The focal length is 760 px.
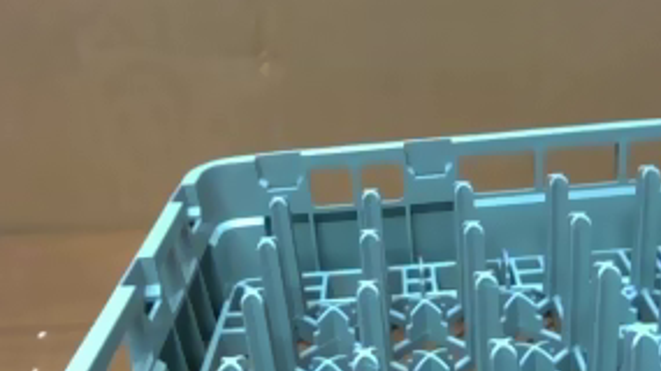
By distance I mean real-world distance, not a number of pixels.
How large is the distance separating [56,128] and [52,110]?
16 mm

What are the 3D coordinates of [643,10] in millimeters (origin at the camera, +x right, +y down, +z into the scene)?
(230, -127, 549)

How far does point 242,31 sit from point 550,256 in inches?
12.75

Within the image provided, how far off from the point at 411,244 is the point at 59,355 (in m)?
0.251

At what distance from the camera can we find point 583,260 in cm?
35.4

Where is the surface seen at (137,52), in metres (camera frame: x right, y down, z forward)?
(-0.151, -0.104, 0.611)

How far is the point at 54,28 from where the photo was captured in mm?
613

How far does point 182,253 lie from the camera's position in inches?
13.31

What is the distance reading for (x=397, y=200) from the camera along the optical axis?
0.379m

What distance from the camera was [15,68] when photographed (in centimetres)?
63.0

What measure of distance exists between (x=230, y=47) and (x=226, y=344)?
30.2 cm

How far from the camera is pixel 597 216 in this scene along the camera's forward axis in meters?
0.376

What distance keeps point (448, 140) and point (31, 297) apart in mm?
353

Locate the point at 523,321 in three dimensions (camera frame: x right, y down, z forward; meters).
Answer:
(0.096, 0.068, 0.366)

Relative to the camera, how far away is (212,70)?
608mm

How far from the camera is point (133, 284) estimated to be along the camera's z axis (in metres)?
0.294

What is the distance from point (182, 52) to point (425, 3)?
0.194 meters

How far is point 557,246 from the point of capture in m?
0.367
